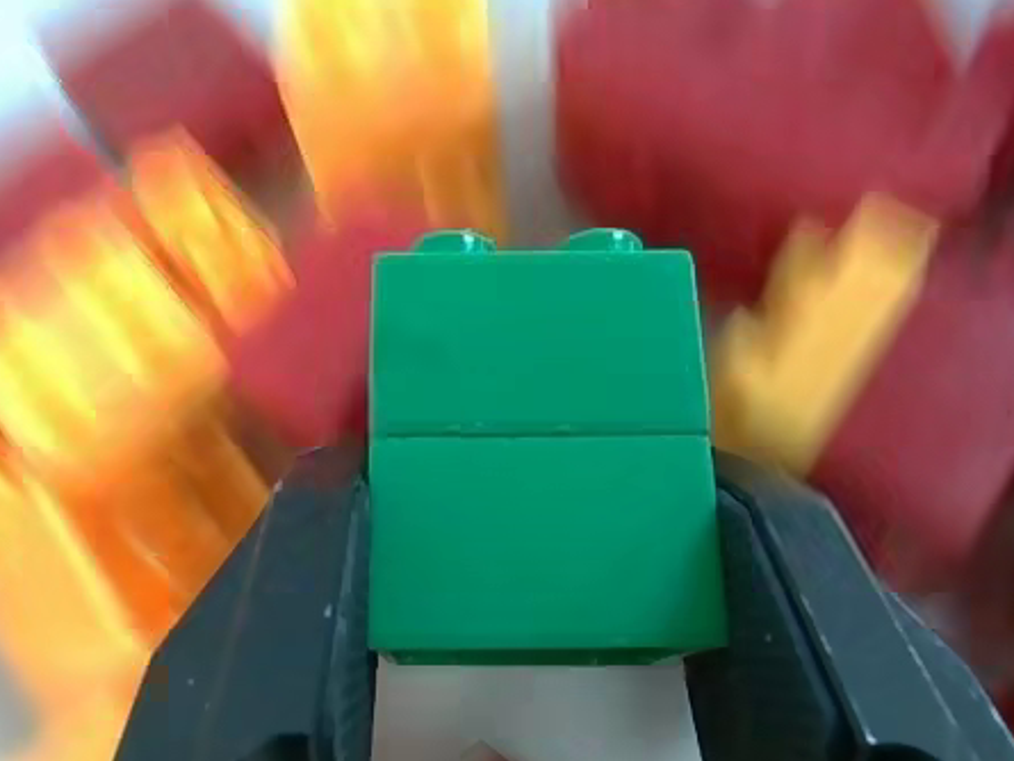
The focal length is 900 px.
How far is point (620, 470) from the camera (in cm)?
8.0
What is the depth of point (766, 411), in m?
0.10
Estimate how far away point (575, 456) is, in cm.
8.0
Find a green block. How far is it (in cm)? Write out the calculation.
Location: (575, 340)
Opposite edges: (371, 335), (700, 332)
Apparent size = √((700 − 371)² + (335 − 332)²) = 329 px
Physical size ≈ 3.0 cm
Depth = focal length × physical size / apparent size = 900 × 3.0 / 329 = 8.2 cm
